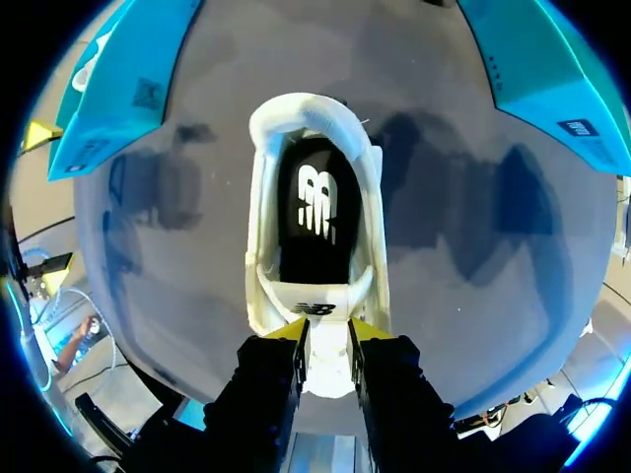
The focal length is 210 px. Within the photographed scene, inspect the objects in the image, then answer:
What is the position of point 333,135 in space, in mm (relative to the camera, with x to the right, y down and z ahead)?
(2, -41, 73)

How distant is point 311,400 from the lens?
0.28 m

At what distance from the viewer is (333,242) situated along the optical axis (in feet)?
0.52

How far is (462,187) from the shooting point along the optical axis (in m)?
0.17

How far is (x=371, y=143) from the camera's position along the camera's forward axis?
17.0cm

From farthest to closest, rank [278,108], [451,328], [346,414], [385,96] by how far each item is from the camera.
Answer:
[346,414], [451,328], [385,96], [278,108]

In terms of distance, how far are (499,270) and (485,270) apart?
0.03 metres

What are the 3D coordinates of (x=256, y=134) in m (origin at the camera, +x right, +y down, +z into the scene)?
(-0.032, -0.048, 0.080)

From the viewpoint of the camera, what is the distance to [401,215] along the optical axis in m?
0.19

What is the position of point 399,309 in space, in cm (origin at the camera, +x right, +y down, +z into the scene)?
(7.9, 7.6, 21.5)

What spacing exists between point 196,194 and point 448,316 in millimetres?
332

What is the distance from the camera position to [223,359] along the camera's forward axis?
27.4 cm

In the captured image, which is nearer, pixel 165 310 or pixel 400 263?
pixel 400 263

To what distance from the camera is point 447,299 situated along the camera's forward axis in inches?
8.15

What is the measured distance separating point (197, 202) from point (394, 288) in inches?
9.42

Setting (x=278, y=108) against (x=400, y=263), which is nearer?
(x=278, y=108)

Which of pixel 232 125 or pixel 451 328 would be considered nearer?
pixel 232 125

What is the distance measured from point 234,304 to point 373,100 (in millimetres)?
276

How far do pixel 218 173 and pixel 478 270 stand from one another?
0.31 m

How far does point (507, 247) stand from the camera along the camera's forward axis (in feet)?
0.60

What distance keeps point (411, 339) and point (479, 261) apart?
12.6 cm

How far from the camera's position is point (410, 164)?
0.17 m

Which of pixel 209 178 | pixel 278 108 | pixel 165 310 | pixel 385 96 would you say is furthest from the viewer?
pixel 165 310
